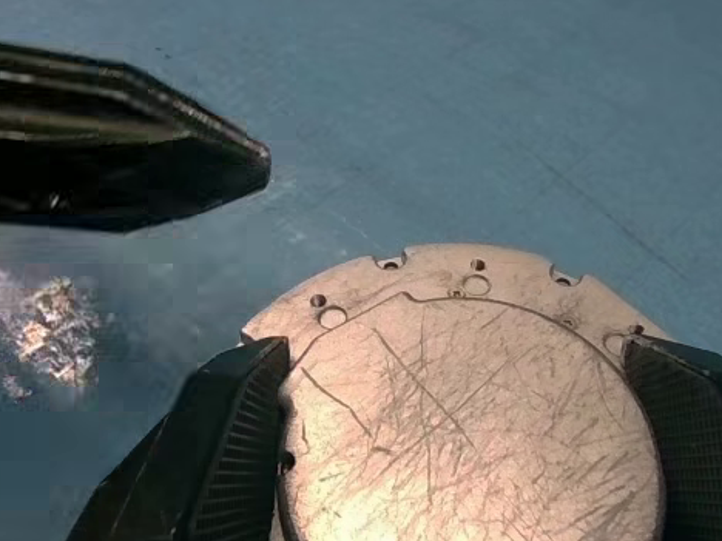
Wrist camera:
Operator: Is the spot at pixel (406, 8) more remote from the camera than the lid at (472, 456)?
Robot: Yes.
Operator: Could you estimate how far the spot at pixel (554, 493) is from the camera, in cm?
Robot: The depth is 8.2 cm.
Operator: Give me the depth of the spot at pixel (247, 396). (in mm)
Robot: About 83 mm from the camera.
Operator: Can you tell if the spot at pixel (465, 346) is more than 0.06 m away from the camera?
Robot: Yes.
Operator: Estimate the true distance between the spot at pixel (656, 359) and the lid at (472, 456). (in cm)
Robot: Looks like 3.2 cm.
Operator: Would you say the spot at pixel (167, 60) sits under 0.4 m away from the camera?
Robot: Yes.
